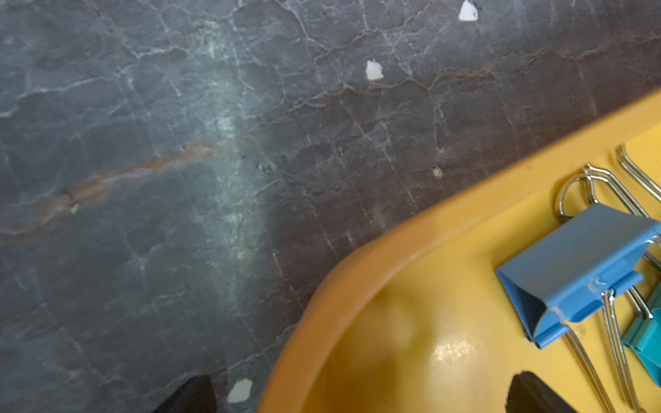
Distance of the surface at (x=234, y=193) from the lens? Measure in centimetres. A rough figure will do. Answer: 11 cm
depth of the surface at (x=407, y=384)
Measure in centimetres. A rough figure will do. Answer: 12 cm
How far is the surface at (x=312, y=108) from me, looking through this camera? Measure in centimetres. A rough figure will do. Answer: 12 cm
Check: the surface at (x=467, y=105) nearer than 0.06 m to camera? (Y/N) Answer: N
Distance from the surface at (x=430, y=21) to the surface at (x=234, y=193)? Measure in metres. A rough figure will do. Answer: 0.10 m
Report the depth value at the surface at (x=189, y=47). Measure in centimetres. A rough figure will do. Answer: 11 cm
